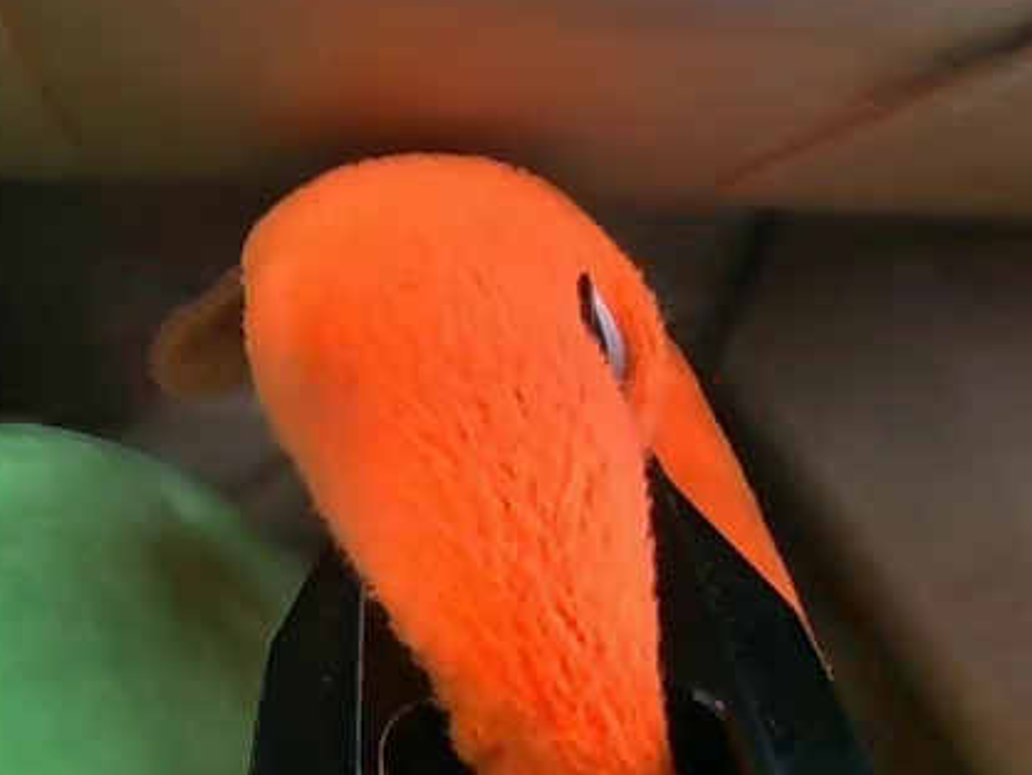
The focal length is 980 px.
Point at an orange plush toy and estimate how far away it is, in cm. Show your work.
Position in the image: (461, 360)
Edge pixels: (304, 186), (664, 714)
Size in pixels = sqrt((664 - 304)**2 + (714 - 186)**2) = 639 px
True size ~ 4.7 cm
Depth = focal length * true size / size in pixels = 980 * 4.7 / 639 = 7.2 cm
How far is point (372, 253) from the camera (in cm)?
7.4
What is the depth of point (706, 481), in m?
0.102
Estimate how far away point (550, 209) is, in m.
0.082
